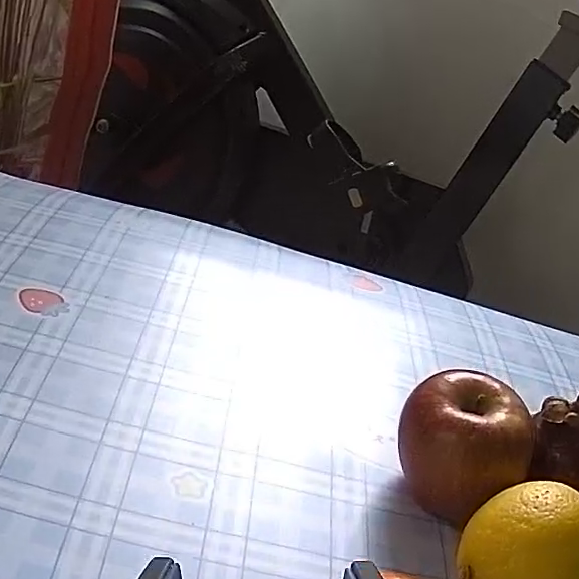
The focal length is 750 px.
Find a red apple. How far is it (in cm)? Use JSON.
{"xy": [465, 437], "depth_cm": 29.9}
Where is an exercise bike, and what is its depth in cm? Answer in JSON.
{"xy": [181, 142], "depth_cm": 118.2}
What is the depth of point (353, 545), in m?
0.305
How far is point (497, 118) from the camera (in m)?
0.941
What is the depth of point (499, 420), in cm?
30.4
